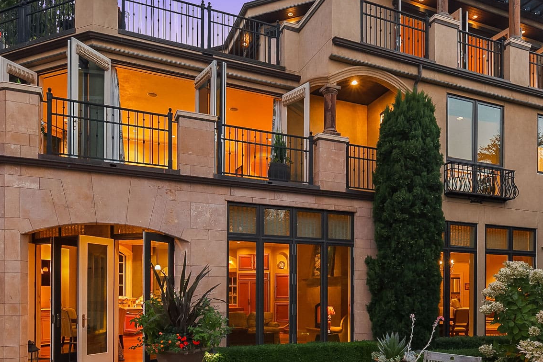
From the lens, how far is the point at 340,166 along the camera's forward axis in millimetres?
12064

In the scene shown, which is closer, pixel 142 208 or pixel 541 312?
pixel 541 312

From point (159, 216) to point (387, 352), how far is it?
19.6 ft

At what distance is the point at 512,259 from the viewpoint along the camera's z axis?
1394 cm

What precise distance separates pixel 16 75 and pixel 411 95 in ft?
29.9

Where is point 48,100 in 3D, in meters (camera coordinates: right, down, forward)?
(-4.02, -1.46, 9.30)

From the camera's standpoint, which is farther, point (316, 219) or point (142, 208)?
point (316, 219)

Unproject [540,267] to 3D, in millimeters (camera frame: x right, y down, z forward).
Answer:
(7711, 2477, 14375)

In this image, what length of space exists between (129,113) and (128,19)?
8.10ft

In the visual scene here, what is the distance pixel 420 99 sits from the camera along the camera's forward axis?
38.6 feet

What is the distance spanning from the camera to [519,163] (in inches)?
563

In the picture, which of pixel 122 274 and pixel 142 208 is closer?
pixel 142 208

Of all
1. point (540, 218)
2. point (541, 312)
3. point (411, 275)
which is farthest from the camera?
point (540, 218)

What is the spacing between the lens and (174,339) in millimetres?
8699

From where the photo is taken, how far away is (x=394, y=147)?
11.7 m

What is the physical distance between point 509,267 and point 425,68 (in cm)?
696

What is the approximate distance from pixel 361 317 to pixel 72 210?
6.70 meters

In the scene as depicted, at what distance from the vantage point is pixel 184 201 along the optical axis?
33.5ft

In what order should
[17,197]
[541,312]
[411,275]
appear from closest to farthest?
1. [541,312]
2. [17,197]
3. [411,275]

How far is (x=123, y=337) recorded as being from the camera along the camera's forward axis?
11819 millimetres

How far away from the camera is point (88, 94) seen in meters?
11.4

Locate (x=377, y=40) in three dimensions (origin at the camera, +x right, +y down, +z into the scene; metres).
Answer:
(2.82, -3.72, 13.38)

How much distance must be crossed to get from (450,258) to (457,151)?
289cm
